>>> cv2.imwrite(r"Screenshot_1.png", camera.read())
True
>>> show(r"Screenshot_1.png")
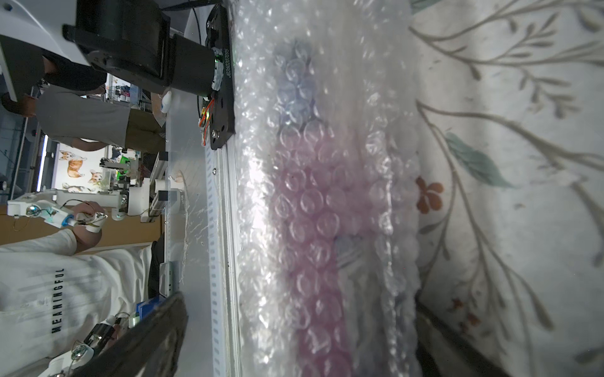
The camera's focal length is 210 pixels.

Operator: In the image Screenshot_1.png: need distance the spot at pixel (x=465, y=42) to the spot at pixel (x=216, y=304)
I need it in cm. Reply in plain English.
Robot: The straight-line distance between the spot at pixel (x=465, y=42) and the spot at pixel (x=216, y=304) is 34.1 cm.
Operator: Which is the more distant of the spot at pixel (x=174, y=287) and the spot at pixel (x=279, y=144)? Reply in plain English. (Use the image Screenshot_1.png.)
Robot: Of the spot at pixel (x=174, y=287) and the spot at pixel (x=279, y=144), the more distant from the viewpoint is the spot at pixel (x=174, y=287).
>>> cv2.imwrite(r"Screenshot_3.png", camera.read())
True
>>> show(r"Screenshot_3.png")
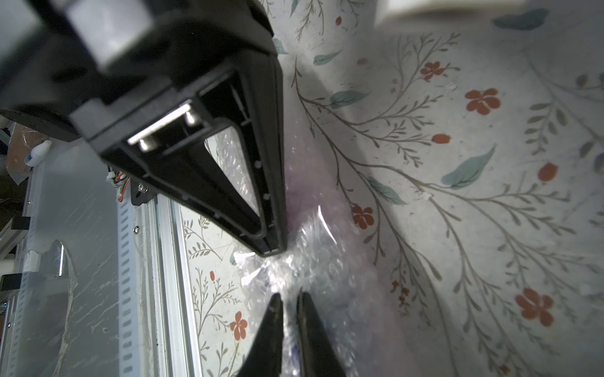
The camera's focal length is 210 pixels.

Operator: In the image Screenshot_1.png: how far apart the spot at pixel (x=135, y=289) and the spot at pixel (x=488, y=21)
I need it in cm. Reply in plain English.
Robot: The 3D distance between the spot at pixel (x=135, y=289) and the spot at pixel (x=488, y=21) comes to 113.9 cm.
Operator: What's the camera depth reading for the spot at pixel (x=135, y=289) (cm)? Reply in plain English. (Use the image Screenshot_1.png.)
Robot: Looking through the camera, the spot at pixel (x=135, y=289) is about 85.3 cm away.
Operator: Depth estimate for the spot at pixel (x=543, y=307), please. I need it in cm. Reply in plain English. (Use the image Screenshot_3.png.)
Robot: The z-distance from the camera to the spot at pixel (x=543, y=307) is 10.1 cm.
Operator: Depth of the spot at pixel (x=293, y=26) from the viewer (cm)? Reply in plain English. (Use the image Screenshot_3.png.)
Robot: The picture puts the spot at pixel (x=293, y=26) at a depth of 21.3 cm.
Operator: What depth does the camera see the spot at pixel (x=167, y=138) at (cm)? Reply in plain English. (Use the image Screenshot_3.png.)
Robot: As far as I can tell, the spot at pixel (x=167, y=138) is 7.5 cm from the camera.
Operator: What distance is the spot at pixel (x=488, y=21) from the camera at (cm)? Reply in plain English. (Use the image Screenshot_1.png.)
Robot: Relative to the camera, the spot at pixel (x=488, y=21) sits at a depth of 8.2 cm.
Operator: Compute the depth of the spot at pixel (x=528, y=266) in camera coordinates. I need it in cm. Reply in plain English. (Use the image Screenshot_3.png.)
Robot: The z-distance from the camera to the spot at pixel (x=528, y=266) is 10.5 cm.
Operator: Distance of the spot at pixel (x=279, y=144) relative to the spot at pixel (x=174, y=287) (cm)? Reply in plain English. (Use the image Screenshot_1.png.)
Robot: Going straight from the spot at pixel (x=174, y=287) to the spot at pixel (x=279, y=144) covers 57.3 cm.
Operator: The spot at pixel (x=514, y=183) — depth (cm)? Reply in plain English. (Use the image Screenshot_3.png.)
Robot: The spot at pixel (x=514, y=183) lies at roughly 11.4 cm from the camera.
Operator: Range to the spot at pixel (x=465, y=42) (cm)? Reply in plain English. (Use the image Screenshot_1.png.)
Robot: The z-distance from the camera to the spot at pixel (x=465, y=42) is 8.7 cm.
